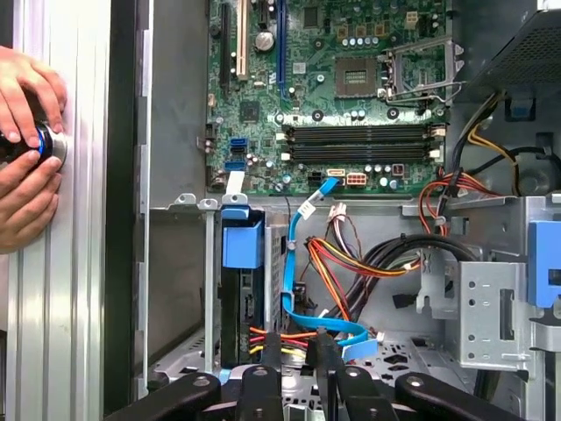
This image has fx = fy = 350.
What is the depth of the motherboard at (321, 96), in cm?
35.6
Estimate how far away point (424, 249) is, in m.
0.302
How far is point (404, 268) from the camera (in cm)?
29.9
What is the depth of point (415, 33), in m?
0.344
